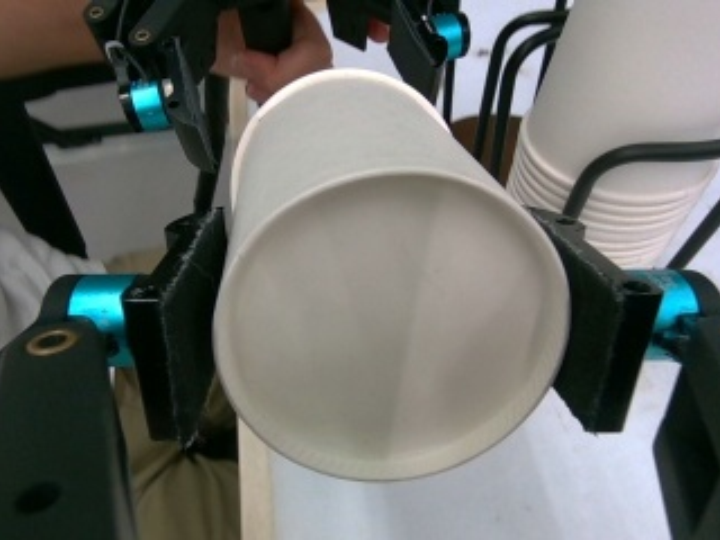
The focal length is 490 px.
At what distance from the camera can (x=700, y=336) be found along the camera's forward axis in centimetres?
7.1

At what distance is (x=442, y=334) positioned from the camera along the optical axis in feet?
0.28

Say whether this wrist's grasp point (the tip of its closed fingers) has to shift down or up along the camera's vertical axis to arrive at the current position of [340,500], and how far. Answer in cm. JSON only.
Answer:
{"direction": "down", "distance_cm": 9.8}

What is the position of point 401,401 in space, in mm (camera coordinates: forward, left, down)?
(90, -7, 24)

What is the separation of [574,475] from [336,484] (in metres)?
0.11

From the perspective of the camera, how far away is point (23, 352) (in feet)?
0.21

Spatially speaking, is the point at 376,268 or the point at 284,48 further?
the point at 284,48

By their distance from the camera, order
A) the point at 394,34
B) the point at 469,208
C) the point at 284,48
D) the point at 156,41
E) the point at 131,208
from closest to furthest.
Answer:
the point at 469,208
the point at 156,41
the point at 394,34
the point at 284,48
the point at 131,208

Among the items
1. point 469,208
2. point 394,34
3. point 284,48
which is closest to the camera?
point 469,208

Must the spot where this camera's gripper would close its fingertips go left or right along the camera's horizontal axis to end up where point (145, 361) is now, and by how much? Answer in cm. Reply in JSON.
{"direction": "left", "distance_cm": 3.6}

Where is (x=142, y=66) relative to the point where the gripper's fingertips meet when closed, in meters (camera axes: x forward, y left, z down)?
(0.046, 0.075, -0.075)

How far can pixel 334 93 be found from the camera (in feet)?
0.36

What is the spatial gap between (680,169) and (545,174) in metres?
0.04

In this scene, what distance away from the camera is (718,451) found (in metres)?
0.06

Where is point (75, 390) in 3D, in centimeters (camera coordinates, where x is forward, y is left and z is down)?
(5.7, 3.5, 1.5)

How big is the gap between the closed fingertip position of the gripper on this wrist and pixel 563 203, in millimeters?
123

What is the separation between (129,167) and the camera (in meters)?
1.36

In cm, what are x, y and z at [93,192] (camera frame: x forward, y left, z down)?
(130.7, 73.9, -21.5)

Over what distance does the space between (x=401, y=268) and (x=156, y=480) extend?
0.32 metres

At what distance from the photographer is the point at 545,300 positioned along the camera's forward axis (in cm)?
8.4

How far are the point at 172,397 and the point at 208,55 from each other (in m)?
0.15

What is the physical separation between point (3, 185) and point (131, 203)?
0.88m

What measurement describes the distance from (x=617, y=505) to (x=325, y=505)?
0.416 feet

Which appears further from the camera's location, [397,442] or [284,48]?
[284,48]

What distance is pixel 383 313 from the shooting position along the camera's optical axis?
0.08 meters

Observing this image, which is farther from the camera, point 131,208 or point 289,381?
point 131,208

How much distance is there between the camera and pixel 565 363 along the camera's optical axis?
0.296ft
